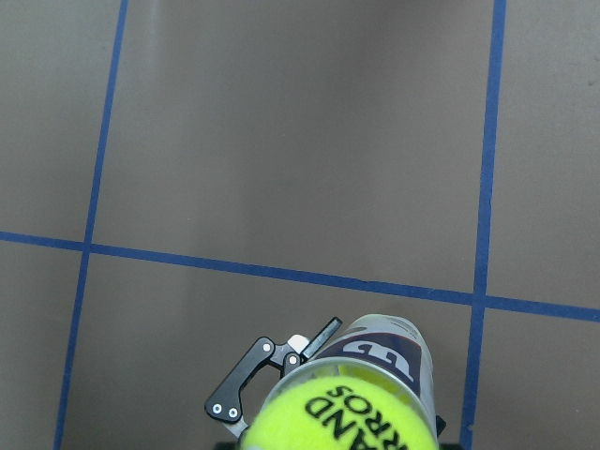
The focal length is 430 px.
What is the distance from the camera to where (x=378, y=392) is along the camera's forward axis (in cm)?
14.6

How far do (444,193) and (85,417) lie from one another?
42.6 cm

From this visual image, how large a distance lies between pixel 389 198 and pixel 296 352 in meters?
0.169

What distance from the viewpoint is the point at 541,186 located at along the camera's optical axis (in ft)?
1.167

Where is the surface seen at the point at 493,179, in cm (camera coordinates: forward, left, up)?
(36.6, -16.4, 3.7)

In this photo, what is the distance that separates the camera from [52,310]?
1.565 ft

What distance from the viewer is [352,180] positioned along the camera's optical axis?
0.400 metres

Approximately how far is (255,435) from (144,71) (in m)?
0.444

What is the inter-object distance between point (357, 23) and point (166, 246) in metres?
0.290

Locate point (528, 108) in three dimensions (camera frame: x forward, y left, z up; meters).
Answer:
(0.364, -0.193, 0.097)

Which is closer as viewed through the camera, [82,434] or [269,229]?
[269,229]

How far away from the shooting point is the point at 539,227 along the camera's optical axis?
35.3cm

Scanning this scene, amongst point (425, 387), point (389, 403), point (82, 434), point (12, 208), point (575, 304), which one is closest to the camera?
point (389, 403)

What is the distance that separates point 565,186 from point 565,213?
22 millimetres

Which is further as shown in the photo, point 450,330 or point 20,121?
point 20,121

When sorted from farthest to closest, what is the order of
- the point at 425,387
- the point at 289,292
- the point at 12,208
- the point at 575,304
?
the point at 12,208
the point at 289,292
the point at 575,304
the point at 425,387

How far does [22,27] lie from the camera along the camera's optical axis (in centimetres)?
53.1

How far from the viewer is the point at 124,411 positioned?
44.1 centimetres

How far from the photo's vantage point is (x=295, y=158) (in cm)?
41.7

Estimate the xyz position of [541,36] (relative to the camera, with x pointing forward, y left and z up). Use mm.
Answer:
(367, -206, 160)

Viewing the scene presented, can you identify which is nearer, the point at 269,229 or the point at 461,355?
the point at 461,355

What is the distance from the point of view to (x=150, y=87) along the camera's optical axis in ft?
1.544

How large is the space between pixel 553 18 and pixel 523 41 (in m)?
0.030
